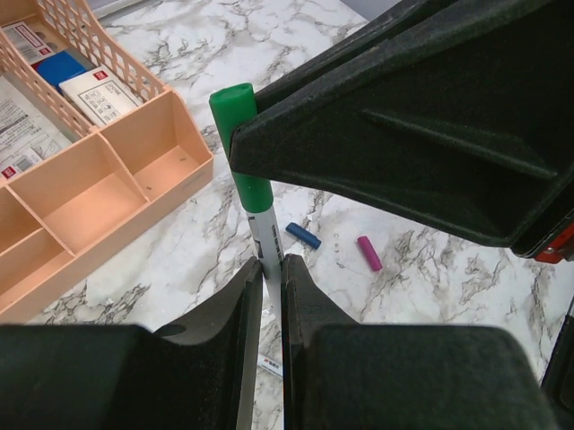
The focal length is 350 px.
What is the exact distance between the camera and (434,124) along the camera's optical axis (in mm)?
86

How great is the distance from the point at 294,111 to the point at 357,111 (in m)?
0.015

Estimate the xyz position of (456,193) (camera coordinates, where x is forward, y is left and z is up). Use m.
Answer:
(0.099, -0.047, 0.008)

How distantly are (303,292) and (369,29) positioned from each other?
0.072 m

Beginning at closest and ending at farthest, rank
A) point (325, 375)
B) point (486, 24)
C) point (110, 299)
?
point (325, 375) → point (486, 24) → point (110, 299)

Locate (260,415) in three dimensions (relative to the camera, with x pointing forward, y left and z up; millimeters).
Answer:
(314, 27, -176)

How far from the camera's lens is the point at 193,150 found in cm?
39.6

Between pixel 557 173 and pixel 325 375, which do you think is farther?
pixel 557 173

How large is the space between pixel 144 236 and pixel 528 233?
34.3cm

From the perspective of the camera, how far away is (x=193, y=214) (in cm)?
38.3

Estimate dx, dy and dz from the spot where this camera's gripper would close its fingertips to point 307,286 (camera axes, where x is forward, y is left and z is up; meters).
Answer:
(-0.043, -0.012, -0.002)

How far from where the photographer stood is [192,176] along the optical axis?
1.195 ft

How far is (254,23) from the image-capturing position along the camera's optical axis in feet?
1.782

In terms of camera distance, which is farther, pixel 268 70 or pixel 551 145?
pixel 268 70

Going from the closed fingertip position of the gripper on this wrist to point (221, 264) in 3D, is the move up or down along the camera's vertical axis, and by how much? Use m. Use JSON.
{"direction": "down", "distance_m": 0.028}

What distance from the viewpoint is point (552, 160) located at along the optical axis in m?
0.082

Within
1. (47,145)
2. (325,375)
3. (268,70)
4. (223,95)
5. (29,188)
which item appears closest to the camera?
(325,375)

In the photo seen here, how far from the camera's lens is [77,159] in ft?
1.006

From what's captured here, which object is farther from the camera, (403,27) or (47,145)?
(47,145)

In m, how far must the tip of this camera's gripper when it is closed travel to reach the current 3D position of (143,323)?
0.232

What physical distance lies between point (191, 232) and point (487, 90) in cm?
33.2

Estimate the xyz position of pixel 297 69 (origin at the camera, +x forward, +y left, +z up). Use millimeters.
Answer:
(97, -2, 41)

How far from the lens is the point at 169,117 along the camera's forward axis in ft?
1.206

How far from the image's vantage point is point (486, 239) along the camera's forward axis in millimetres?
95

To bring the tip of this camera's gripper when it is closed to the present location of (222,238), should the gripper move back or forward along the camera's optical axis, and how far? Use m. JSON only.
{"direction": "forward", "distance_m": 0.229}

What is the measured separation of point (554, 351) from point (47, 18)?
2.385ft

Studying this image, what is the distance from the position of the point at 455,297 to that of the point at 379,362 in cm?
42.2
